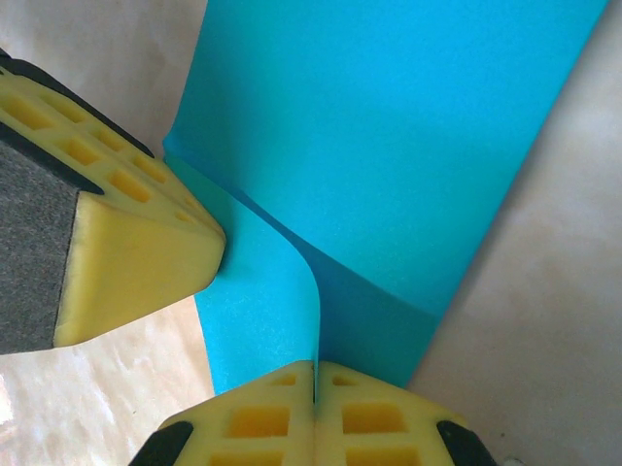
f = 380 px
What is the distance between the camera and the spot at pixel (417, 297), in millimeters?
I'd estimate 79 mm.
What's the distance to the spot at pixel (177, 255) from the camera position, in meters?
It's about 0.089 m away.
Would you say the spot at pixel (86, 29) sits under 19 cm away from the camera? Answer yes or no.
Yes.
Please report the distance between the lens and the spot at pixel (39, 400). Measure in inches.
It's 7.0 in away.
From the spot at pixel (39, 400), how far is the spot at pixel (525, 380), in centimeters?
It's about 20.5 cm.
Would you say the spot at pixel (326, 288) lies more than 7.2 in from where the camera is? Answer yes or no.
No.
